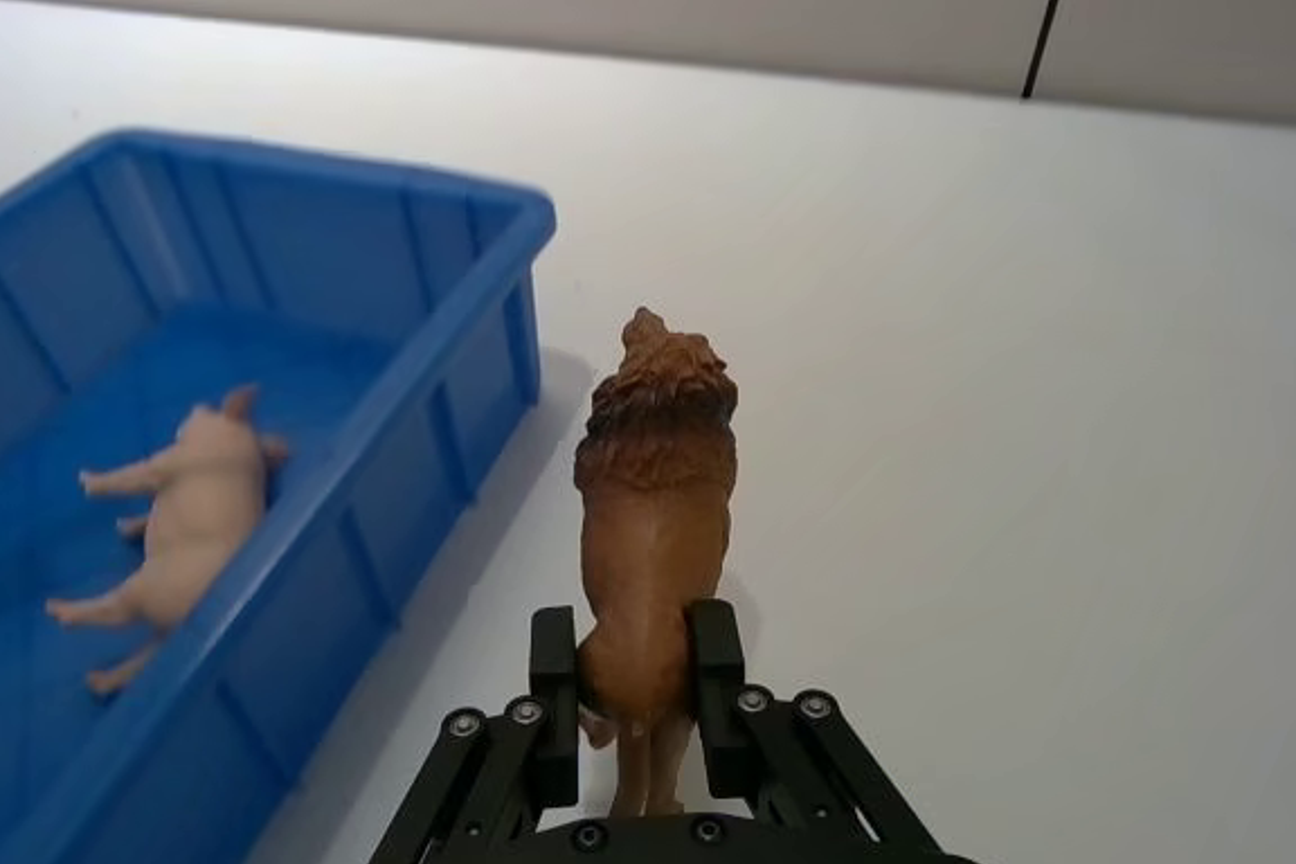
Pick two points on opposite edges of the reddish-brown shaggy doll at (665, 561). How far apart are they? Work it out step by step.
Physical span ~ 2.7 cm
Edges: (581, 561), (723, 561)
Span in the image = 723 - 581 = 142 px
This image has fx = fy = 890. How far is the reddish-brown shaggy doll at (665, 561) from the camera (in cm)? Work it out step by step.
Distance from the camera = focal length * physical span / span in the image = 890 * 2.7 / 142 = 16.9 cm
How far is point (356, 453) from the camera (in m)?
0.20
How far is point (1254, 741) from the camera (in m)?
0.21
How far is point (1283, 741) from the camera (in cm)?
21.4
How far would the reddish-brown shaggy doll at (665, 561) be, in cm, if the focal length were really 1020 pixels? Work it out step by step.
Distance from the camera = focal length * physical span / span in the image = 1020 * 2.7 / 142 = 19.4 cm
